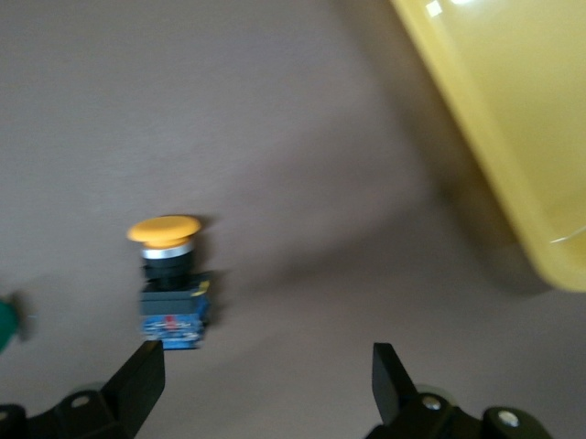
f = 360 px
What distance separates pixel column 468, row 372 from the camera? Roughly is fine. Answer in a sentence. The depth is 25 centimeters.
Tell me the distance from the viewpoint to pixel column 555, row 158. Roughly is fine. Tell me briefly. About 22 centimeters from the camera.
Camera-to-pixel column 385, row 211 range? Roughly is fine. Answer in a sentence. It's roughly 23 centimeters from the lens.
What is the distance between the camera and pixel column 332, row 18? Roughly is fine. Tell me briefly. Roughly 21 centimeters.
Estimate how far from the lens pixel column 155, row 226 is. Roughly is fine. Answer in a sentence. The depth is 21 centimeters.
